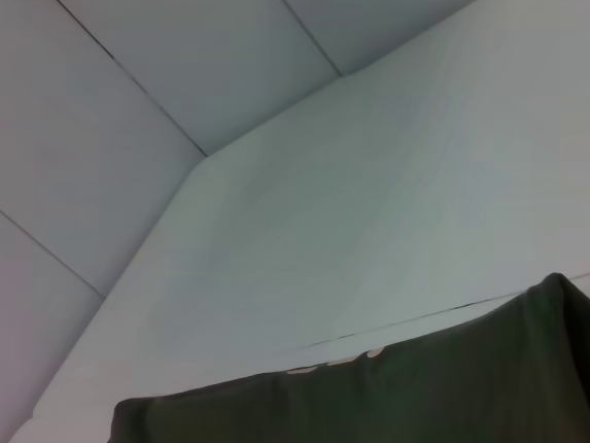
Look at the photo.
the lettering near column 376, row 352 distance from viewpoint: 47 centimeters
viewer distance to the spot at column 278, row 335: 58 centimeters
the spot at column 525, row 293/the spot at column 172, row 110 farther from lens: the spot at column 172, row 110
